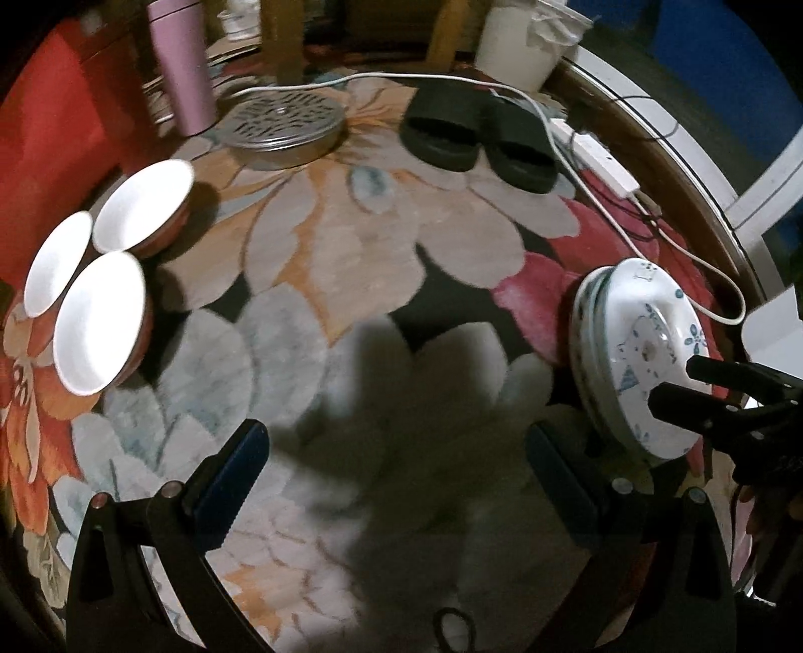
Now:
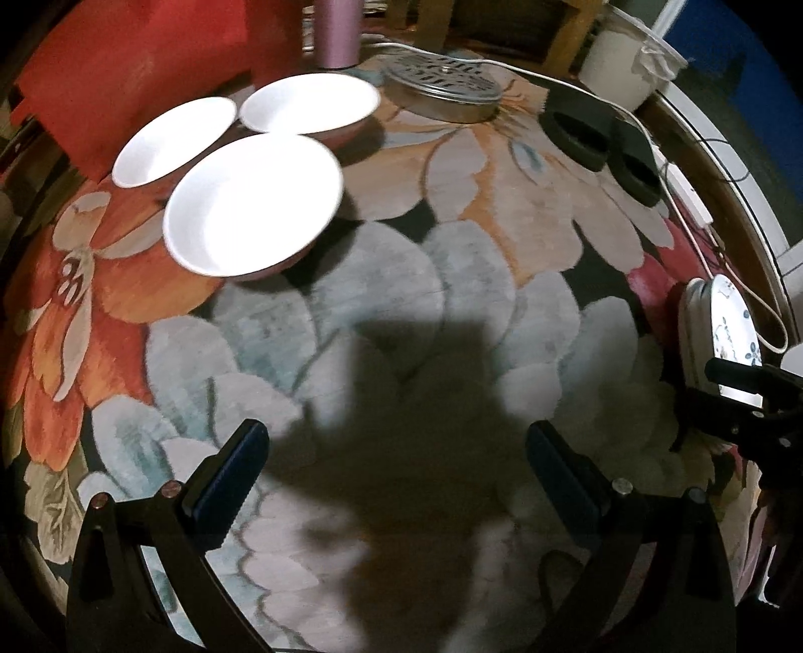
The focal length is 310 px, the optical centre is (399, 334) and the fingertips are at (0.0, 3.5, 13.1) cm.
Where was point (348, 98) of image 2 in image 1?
[171, 188]
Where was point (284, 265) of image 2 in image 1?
[124, 374]
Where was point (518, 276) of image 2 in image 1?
[331, 332]
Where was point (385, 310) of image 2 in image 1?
[208, 393]
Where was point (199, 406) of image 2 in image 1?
[108, 481]
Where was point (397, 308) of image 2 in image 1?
[217, 389]
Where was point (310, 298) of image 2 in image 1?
[158, 391]
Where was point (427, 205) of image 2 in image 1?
[244, 279]
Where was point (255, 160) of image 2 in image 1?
[96, 286]
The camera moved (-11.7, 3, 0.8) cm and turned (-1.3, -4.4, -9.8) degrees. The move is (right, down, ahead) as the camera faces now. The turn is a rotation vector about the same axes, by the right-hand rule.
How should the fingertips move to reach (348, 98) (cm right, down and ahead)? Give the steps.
In image 1: (171, 188)
Lens distortion: too large to triangulate
Depth ≈ 20.5 cm
Right of the camera ≈ -4.4 cm
Down from the camera ≈ -20.2 cm
From the fingertips = (right, down, depth) - fingertips = (-4.4, -20.2, 20.5) - (0.0, 3.5, 13.1) = (-4.4, -23.7, 7.4) cm
Between the fingers? no
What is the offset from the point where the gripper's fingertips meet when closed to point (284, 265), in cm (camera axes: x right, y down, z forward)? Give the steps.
In image 1: (124, 374)
Lens distortion: too large to triangulate
Depth ≈ 15.1 cm
Right of the camera ≈ -6.0 cm
Down from the camera ≈ -3.6 cm
From the fingertips = (right, down, depth) - fingertips = (-6.0, -3.6, 15.1) - (0.0, 3.5, 13.1) = (-6.0, -7.1, 2.0) cm
Between the fingers? no
